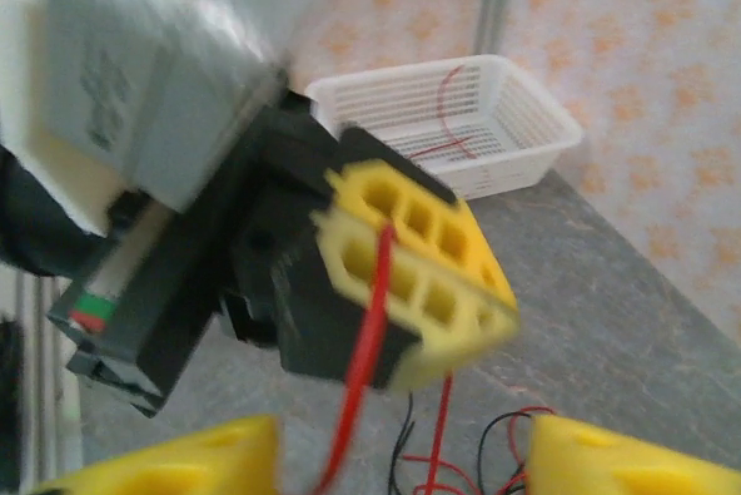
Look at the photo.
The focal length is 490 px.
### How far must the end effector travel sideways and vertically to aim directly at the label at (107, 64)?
4.1 centimeters left / 6.7 centimeters up.

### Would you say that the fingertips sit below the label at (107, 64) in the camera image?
Yes.

